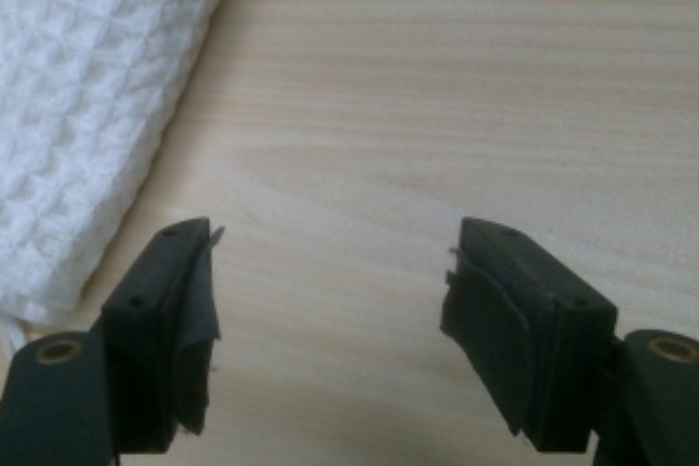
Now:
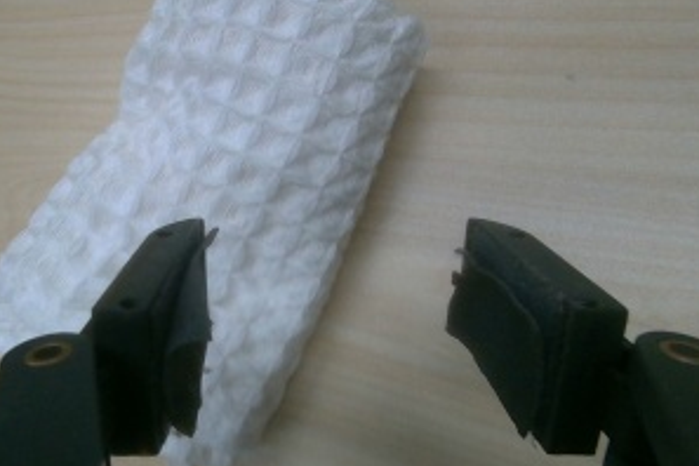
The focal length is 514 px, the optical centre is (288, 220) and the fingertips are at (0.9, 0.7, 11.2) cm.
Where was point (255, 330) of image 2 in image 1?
[69, 194]
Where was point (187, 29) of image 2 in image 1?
out of view
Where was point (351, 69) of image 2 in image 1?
out of view
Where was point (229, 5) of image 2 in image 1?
out of view
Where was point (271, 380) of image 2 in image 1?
[80, 237]
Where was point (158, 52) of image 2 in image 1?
out of view
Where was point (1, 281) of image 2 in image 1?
out of view
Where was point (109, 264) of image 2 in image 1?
out of view
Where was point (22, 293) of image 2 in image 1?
out of view
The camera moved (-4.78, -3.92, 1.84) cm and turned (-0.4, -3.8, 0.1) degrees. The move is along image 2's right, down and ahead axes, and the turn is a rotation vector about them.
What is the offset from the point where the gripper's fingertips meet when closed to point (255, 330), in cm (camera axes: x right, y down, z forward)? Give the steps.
Same point in image 1: (69, 194)
Lens distortion: small
Without the rotation = (69, 194) rotated by (0.4, 3.8, -0.1) degrees = (108, 191)
Shift in x = 108 - 255 = -147 px
Pixels from centre = 108 - 288 = -180 px
Depth = (focal length * move right - pixels from centre * move ahead) / shift = (514 * (-4.78) - (-180) * 1.84) / (-147) = (-2456.92 - (-331.2)) / (-147) = -2125.72 / (-147) = 14.5 cm
Right of the camera = (x - centre x) * depth / focal length = (255 - 288) * 14.5 / 514 = -0.9 cm
Down from the camera = (y - centre y) * depth / focal length = (330 - 220) * 14.5 / 514 = 3.1 cm
From the fingertips = (right, down, depth) - fingertips = (-0.9, 3.1, 14.5) - (0.9, 0.7, 11.2) = (-1.8, 2.4, 3.3) cm
If I closed now, would that point be between the fingertips? no
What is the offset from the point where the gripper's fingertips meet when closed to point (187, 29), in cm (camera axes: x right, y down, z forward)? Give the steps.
Same point in image 1: out of view, so can't triangulate
Depth by eye: about 15.9 cm
Right of the camera = (x - centre x) * depth / focal length = (187 - 288) * 15.9 / 514 = -3.1 cm
Down from the camera = (y - centre y) * depth / focal length = (29 - 220) * 15.9 / 514 = -5.9 cm
From the fingertips = (right, down, depth) - fingertips = (-3.1, -5.9, 15.9) - (0.9, 0.7, 11.2) = (-4.0, -6.6, 4.7) cm
If I closed now, would that point be between the fingertips? no
